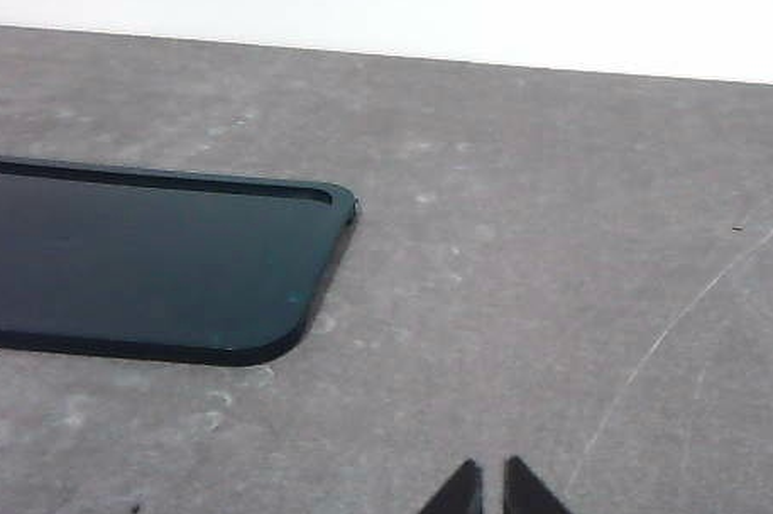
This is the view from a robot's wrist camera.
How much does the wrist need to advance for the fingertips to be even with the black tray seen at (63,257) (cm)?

24.8 cm more.

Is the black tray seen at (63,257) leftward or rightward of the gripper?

Should be left.

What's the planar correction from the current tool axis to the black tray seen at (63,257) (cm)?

You'd move 20.5 cm to the left and 4.2 cm down.

